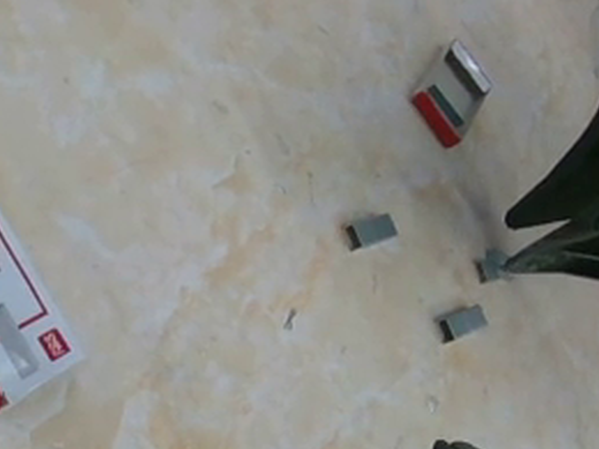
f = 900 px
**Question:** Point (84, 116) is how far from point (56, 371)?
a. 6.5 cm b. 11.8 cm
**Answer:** b

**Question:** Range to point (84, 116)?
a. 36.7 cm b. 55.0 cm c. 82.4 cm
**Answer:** a

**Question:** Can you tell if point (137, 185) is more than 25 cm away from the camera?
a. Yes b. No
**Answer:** a

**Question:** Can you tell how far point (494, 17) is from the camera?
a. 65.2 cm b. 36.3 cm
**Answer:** a

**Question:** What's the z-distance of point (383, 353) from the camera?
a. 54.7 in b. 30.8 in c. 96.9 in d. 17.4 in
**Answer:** d

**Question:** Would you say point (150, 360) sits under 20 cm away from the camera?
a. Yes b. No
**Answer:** b

